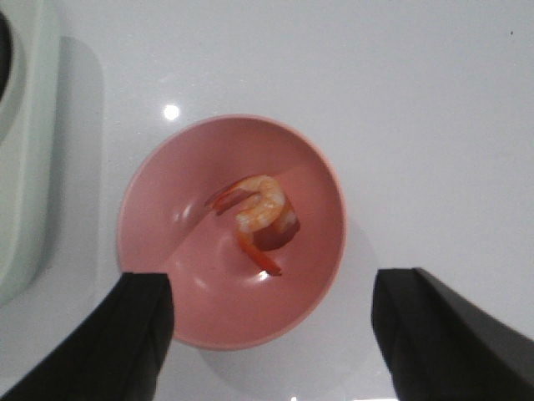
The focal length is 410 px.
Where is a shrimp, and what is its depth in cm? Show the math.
Pixel: (268, 223)
Edges: (238, 241), (288, 201)
Size in pixels = sqrt((288 - 238)^2 + (241 - 201)^2) = 64 px
Real size ≈ 4.3 cm
Depth = focal length * real size / size in pixels = 410 * 4.3 / 64 = 27.5 cm
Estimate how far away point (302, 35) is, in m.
0.34
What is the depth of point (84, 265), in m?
0.30
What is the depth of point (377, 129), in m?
0.30
